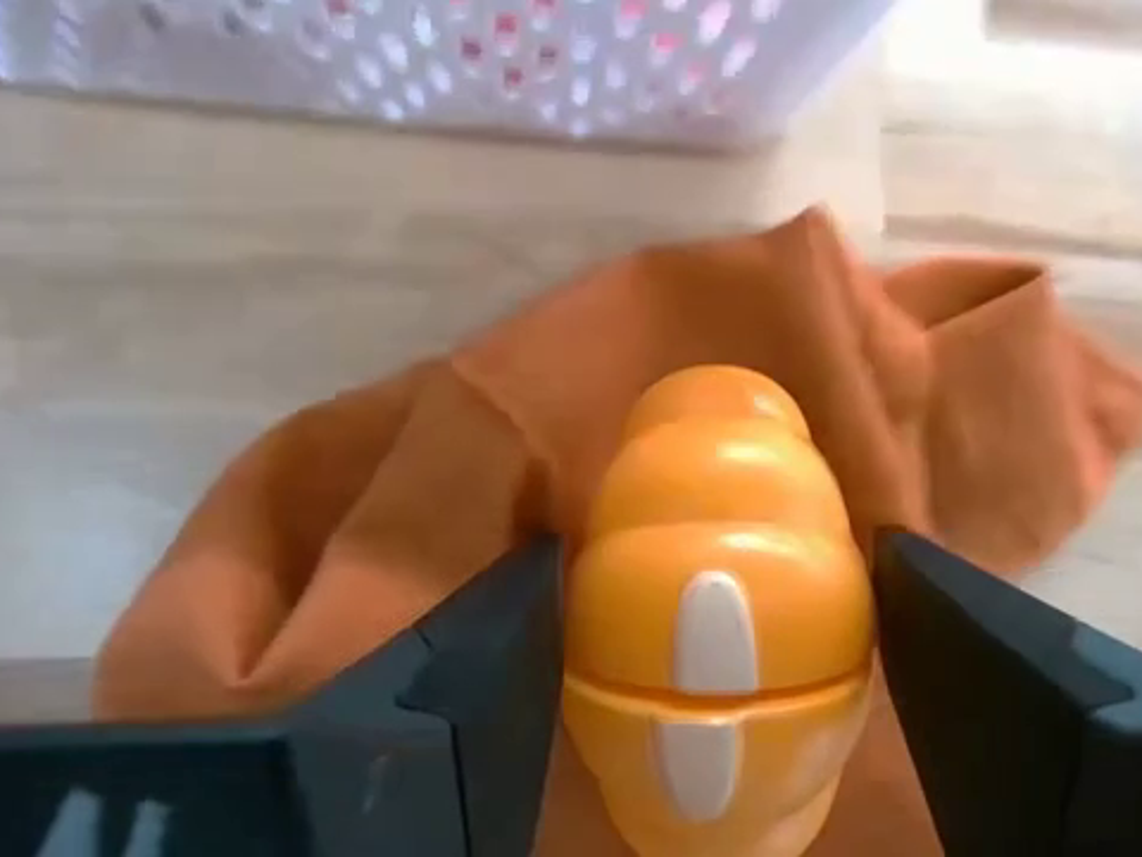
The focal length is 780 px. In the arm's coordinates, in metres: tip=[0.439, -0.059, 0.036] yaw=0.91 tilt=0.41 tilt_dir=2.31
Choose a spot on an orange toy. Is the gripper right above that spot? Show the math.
Orange toy: at (722, 593)
Going straight down, the gripper lands at: (731, 559)
Gap right in the picture ≈ -0.005 m
Gap up in the picture ≈ -0.001 m
Picture right, in the arm's axes = (cos(yaw), sin(yaw)) = (cos(0.91), sin(0.91)) = (0.614, 0.790)
Picture up, in the arm's axes = (-sin(yaw), cos(yaw)) = (-0.790, 0.614)
Move = gap right × picture right + gap up × picture up = -0.005 × (0.614, 0.790) + (-0.001) × (-0.790, 0.614) = (-0.002, -0.005) m
New position = tip + move = (0.439, -0.059) + (-0.002, -0.005) = (0.437, -0.064) m
Distance to move = √((-0.002)² + (-0.005)²) = 0.005 m
Lined up (within 0.02 m)? 0.005 < 0.02, so yes
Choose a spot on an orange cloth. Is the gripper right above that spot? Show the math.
Orange cloth: at (976, 413)
Going straight down, the gripper lands at: (731, 559)
Gap right in the picture ≈ 0.053 m
Gap up in the picture ≈ 0.023 m
Picture right, in the arm's axes = (cos(yaw), sin(yaw)) = (cos(0.91), sin(0.91)) = (0.614, 0.790)
Picture up, in the arm's axes = (-sin(yaw), cos(yaw)) = (-0.790, 0.614)
Move = gap right × picture right + gap up × picture up = 0.053 × (0.614, 0.790) + 0.023 × (-0.790, 0.614) = (0.014, 0.056) m
New position = tip + move = (0.439, -0.059) + (0.014, 0.056) = (0.453, -0.003) m
Distance to move = √(0.014² + 0.056²) = 0.058 m
Lined up (within 0.02 m)? 0.058 ≥ 0.02, so no
